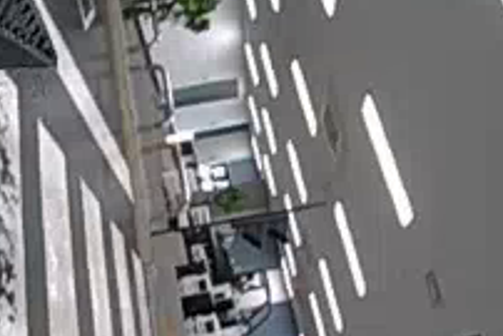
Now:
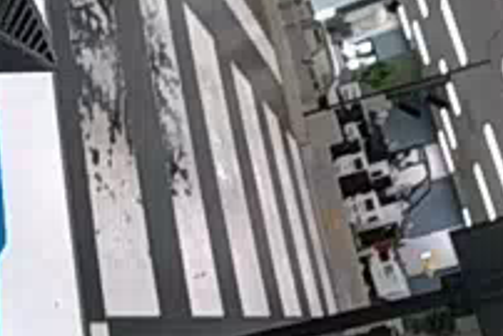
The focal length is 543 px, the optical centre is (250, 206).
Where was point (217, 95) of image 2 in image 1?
[61, 214]
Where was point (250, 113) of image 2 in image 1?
[94, 231]
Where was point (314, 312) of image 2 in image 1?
out of view
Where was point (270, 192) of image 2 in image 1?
[106, 315]
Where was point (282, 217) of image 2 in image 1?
out of view
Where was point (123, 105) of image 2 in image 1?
out of view
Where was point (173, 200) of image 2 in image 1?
out of view
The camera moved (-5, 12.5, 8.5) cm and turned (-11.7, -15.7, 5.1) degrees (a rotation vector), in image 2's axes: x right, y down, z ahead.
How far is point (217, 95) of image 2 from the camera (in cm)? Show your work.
In image 1: (61, 214)
Lens distortion: small
With the camera's turn undone = (61, 214) rotated by (11.7, 15.7, -5.1) degrees = (212, 114)
Shift in y = 114 − 95 = 19 px
Pixels from centre = 114 − 206 = -92 px
Depth = (focal length × move down − pixels from centre × move ahead) ÷ shift = (543 × 12.5 − (-92) × 8.5) ÷ 19 = (6787.5 − (-782)) ÷ 19 = 7569.5 ÷ 19 = 398.4 cm
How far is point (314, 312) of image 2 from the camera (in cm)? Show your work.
In image 1: out of view, so can't triangulate
Depth ≈ 513.4 cm
